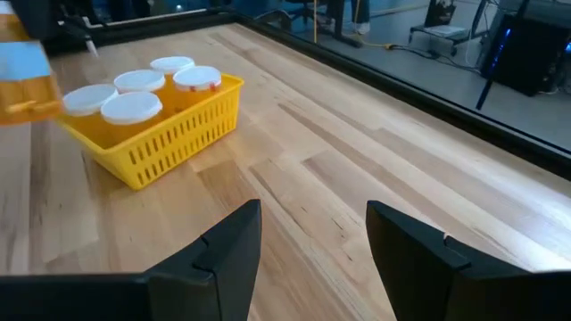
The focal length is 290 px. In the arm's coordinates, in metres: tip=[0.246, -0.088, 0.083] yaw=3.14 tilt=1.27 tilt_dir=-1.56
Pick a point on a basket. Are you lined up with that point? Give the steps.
Basket: pixel (165, 125)
Where the gripper would land if lowered straight down: below the picture
Gap right in the picture ≈ -0.115 m
Gap up in the picture ≈ 0.131 m
Picture right, in the arm's axes = (cos(yaw), sin(yaw)) = (cos(3.14), sin(3.14)) = (-1.000, 0.002)
Picture up, in the arm's axes = (-sin(yaw), cos(yaw)) = (-0.002, -1.000)
Move = gap right × picture right + gap up × picture up = -0.115 × (-1.000, 0.002) + 0.131 × (-0.002, -1.000) = (0.115, -0.131) m
Target = tip + move = (0.246, -0.088) + (0.115, -0.131) = (0.361, -0.219) m
Length of the move = √(0.115² + (-0.131)²) = 0.174 m
Lined up (within 0.02 m)? 0.174 ≥ 0.02, so no
